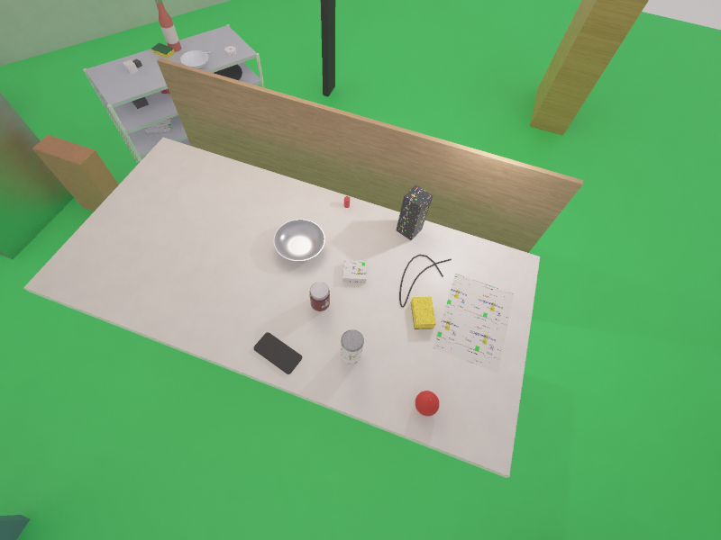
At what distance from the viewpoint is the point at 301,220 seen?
1.404m

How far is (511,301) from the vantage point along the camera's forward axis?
133.4 cm

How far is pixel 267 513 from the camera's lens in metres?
1.631

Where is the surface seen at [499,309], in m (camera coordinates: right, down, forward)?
(0.469, 0.132, 1.318)

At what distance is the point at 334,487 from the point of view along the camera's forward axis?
169.4 centimetres

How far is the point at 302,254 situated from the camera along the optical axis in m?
1.375

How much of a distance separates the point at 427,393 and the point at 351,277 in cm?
44.6

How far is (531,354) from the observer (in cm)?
205.9

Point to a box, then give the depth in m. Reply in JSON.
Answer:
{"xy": [414, 211], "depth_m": 1.312}

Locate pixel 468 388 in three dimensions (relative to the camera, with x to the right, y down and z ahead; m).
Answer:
(0.324, 0.357, 1.176)

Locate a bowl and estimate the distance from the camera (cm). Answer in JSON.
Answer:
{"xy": [299, 240], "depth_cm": 140.4}

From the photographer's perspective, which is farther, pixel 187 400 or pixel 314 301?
pixel 187 400

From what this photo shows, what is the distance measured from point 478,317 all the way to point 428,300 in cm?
17.9

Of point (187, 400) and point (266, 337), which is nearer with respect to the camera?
point (266, 337)

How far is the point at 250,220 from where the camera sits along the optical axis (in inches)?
56.68

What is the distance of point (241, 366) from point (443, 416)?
0.611m

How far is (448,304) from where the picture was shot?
4.312 ft

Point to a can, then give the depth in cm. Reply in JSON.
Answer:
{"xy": [351, 346], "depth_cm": 109.4}

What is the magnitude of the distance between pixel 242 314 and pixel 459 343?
2.289ft

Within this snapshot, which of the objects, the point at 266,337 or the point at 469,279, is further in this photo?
the point at 469,279
